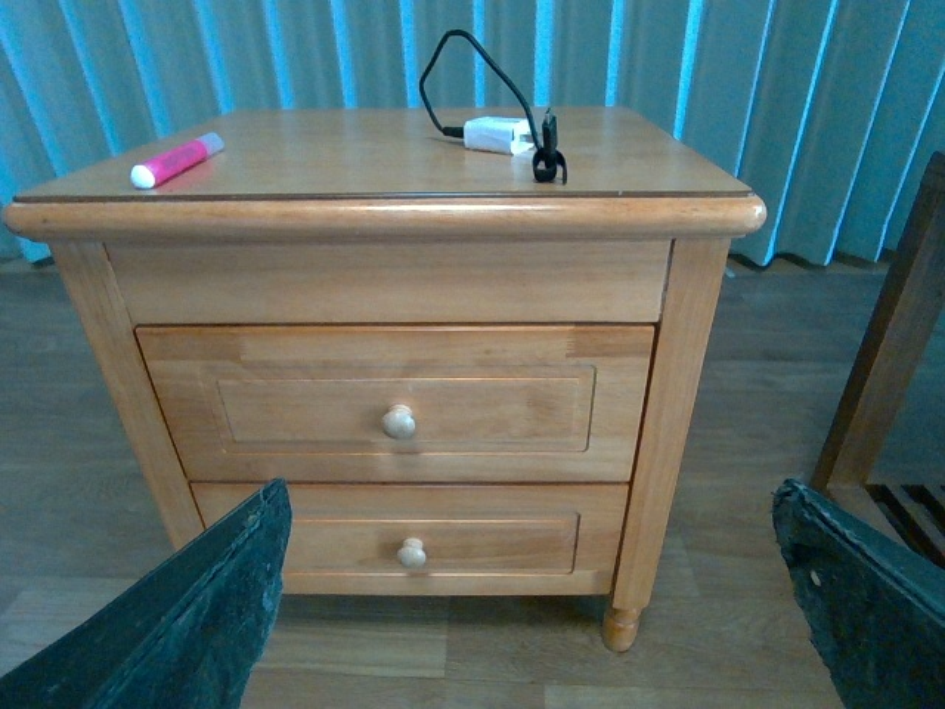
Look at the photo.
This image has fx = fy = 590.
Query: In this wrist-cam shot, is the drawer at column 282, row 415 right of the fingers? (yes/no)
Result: no
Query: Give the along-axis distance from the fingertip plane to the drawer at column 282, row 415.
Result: 0.297 metres
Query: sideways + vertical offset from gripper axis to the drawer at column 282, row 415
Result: left by 0.157 metres / down by 0.195 metres
